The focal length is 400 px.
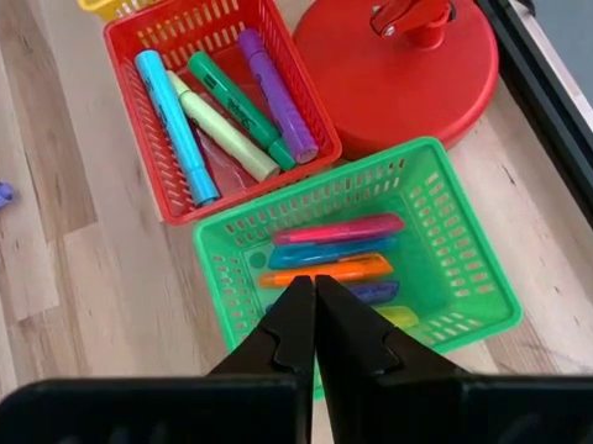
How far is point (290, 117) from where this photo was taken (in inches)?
10.55

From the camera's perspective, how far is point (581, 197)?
27.4 centimetres

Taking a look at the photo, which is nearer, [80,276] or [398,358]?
[398,358]

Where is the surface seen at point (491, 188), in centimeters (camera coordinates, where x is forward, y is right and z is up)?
(28.3, 13.5, 2.4)

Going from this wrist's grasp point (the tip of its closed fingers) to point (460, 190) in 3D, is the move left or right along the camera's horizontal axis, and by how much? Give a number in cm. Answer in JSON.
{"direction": "right", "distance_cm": 8.5}

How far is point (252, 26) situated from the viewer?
0.298 metres

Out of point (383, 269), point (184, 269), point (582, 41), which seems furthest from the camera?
point (582, 41)

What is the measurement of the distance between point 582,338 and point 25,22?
0.495 metres

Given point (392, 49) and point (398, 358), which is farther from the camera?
point (392, 49)

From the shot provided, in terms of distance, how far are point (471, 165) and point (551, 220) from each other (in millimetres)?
63

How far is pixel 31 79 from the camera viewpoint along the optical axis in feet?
1.064

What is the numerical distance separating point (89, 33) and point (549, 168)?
14.84 inches

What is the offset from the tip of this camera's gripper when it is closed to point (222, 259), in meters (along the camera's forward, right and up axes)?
(0.138, -0.052, -0.005)

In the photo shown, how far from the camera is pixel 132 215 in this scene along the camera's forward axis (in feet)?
0.964

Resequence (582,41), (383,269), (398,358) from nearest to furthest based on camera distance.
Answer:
1. (398,358)
2. (383,269)
3. (582,41)

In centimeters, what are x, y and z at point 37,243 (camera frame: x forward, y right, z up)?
(29.3, -19.7, -1.7)

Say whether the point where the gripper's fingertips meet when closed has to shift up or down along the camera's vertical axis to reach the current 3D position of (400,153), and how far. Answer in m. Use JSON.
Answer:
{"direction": "up", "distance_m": 0.058}

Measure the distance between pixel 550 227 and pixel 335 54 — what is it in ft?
0.619

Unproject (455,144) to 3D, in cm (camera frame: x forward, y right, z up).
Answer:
(28.9, 11.3, 5.5)

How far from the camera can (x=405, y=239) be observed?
27.4 centimetres

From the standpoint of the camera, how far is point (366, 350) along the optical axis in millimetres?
66

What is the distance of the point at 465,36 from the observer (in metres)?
0.280

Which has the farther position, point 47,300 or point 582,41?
point 582,41

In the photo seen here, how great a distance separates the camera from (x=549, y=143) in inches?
11.17

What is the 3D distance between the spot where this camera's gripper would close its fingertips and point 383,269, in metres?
0.161

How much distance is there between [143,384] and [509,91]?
331 mm

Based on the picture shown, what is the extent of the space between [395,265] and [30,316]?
265 millimetres
